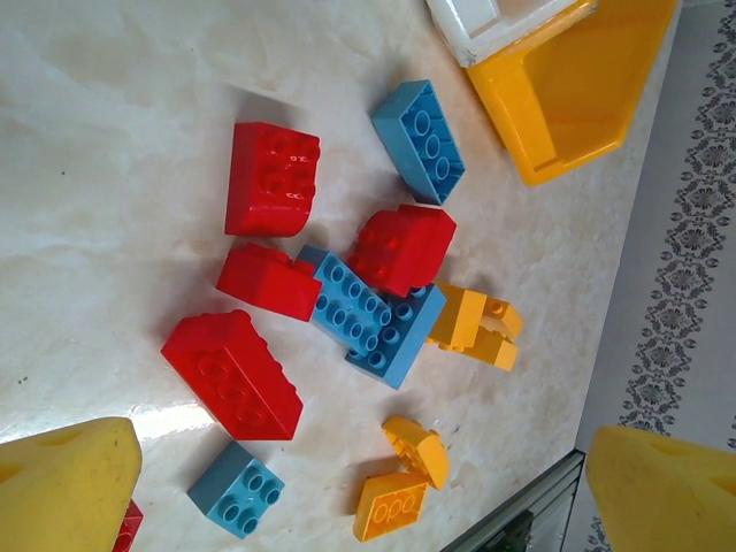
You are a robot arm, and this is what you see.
Move the jaws to point at the small blue brick at [236, 489]: how far each way?
left 5.9cm and down 10.6cm
Is the gap between the fingertips and the long blue brick at [389, 362] smaller than 40cm?
yes
Distance from the jaw tips to the small blue brick at [236, 489] along the approach axis?
approx. 7.4cm
